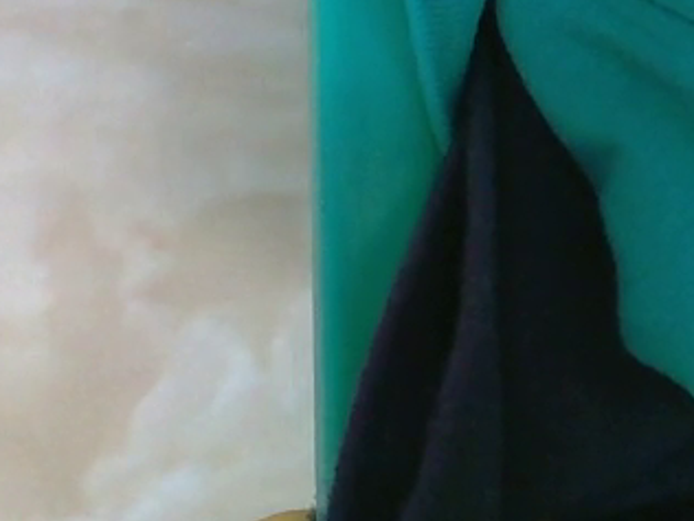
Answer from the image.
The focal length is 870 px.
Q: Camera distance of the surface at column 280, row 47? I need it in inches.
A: It's about 7.6 inches away.
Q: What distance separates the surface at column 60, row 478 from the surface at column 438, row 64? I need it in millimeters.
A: Somewhere around 128 millimeters.
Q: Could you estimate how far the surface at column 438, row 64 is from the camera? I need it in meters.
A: It's about 0.084 meters away.
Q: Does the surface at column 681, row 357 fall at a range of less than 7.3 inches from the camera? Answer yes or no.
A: yes
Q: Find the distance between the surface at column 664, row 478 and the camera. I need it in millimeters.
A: It's 91 millimeters away.
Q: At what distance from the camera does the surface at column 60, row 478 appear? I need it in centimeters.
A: 17.4 centimeters.
